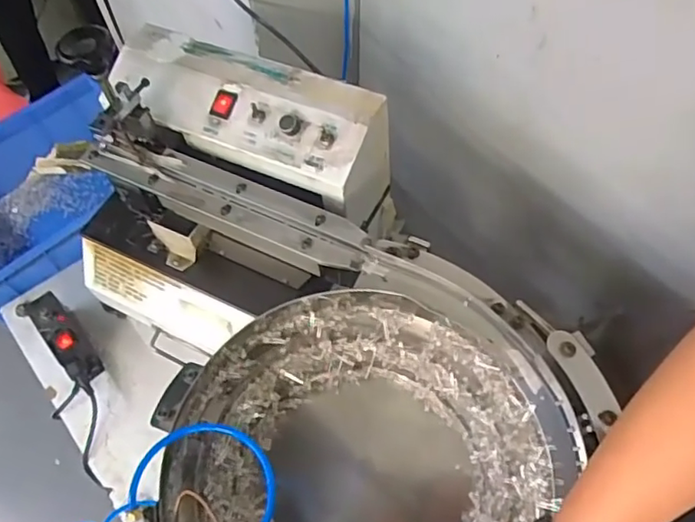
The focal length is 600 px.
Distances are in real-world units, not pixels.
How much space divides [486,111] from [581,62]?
162mm

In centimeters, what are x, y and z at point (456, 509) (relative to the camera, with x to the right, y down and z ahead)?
(11.4, 26.0, 62.5)

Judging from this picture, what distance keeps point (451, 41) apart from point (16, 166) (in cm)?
79.3

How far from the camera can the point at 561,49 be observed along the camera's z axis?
0.741m

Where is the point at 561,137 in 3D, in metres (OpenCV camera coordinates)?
(0.291, -0.167, 0.810)

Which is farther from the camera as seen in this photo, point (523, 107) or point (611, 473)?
point (523, 107)

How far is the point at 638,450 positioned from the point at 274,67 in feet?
1.738

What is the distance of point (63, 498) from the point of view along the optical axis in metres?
1.235

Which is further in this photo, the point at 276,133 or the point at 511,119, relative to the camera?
the point at 511,119

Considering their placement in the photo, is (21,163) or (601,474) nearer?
(601,474)

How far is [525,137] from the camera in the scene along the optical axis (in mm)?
844

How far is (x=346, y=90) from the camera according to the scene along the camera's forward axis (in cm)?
65.7

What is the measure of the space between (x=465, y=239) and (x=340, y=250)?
619 mm

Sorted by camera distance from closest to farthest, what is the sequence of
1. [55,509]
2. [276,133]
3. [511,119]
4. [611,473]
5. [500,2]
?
[611,473], [276,133], [500,2], [511,119], [55,509]

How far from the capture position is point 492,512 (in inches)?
21.57

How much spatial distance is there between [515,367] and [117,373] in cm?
58.2

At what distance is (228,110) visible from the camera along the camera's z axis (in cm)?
67.2

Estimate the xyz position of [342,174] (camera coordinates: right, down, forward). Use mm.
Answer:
(-5, -93, 645)

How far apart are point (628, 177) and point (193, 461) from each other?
1.996 feet

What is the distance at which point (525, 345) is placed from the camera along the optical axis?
0.566 meters

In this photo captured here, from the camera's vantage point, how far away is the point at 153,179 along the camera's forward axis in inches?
25.99

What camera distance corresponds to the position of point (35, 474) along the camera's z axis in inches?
50.02

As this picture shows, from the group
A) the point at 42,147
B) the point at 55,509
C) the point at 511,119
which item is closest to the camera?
the point at 511,119
